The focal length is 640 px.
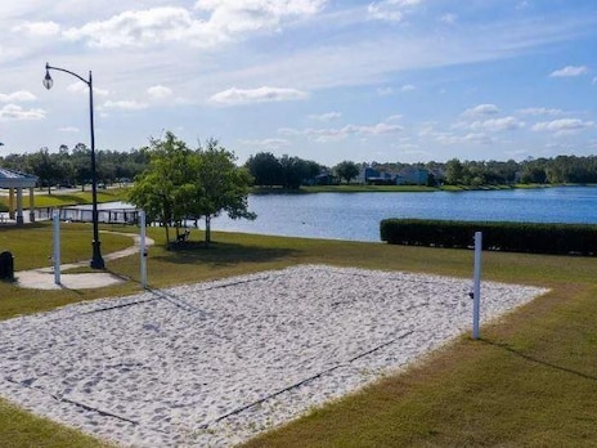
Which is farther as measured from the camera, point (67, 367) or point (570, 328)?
point (570, 328)

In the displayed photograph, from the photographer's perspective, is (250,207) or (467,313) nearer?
(467,313)

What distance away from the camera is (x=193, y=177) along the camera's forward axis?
26.7 m

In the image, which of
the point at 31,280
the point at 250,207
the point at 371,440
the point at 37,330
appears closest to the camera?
the point at 371,440

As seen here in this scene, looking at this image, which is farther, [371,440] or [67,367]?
[67,367]

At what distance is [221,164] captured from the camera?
27873 millimetres

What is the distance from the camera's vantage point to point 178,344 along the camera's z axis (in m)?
10.3

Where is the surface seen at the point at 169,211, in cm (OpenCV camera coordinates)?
(-525, -50, 2573)

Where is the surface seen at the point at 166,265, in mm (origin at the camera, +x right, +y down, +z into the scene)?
(-4252, 1349, 20424)

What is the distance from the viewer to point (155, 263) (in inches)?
828

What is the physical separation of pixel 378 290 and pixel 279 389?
7.95 m

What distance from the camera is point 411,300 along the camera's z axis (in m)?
14.4

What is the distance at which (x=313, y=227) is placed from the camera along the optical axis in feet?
139

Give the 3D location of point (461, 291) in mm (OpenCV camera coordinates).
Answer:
(3889, 1620, 15643)

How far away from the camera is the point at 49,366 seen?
8945mm

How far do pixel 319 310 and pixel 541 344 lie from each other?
4.38 meters

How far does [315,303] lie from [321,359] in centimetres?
444

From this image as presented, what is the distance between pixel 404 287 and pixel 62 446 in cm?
1106

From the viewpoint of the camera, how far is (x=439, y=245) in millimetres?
27232

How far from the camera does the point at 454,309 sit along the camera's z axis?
13470 millimetres

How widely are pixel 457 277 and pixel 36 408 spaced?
42.7 ft

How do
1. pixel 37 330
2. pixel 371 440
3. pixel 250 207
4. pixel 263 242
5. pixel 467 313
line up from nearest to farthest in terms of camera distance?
pixel 371 440 → pixel 37 330 → pixel 467 313 → pixel 263 242 → pixel 250 207

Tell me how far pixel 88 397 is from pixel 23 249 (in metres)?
17.6
